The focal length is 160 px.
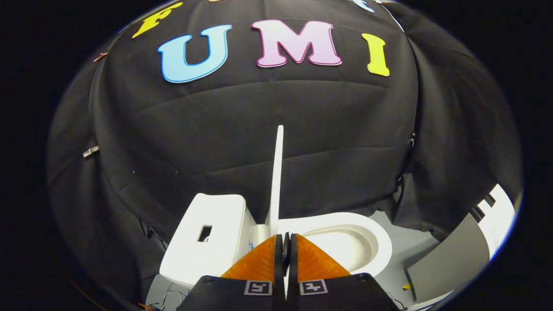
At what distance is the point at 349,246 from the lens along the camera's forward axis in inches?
19.11

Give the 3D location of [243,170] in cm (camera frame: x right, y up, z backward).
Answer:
(-14.9, -7.7, -72.9)

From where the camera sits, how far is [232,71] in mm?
549

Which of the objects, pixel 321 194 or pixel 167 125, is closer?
pixel 167 125

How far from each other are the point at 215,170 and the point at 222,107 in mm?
320

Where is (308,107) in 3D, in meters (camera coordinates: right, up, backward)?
(0.130, 0.236, -0.656)

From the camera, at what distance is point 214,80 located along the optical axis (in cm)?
55.1

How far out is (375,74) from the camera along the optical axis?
61.2cm

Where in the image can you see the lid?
(276,178)

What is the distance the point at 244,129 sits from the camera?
65.5cm

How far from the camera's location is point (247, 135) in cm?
66.8

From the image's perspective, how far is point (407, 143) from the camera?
80.6 centimetres

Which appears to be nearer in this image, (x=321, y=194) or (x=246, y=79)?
(x=246, y=79)

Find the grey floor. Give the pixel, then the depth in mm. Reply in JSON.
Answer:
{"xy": [412, 248], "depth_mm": 618}

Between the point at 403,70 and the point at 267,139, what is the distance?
907 mm

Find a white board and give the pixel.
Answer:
(495,216)

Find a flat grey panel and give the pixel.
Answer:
[450, 261]

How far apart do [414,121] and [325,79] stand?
26.35 inches

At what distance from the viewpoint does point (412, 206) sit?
2.711ft

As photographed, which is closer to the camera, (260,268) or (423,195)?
(260,268)

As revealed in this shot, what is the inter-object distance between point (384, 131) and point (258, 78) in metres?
0.699

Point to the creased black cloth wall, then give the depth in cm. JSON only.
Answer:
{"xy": [262, 131], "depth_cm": 67.1}

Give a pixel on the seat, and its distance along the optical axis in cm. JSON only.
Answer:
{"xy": [380, 238], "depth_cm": 41.4}
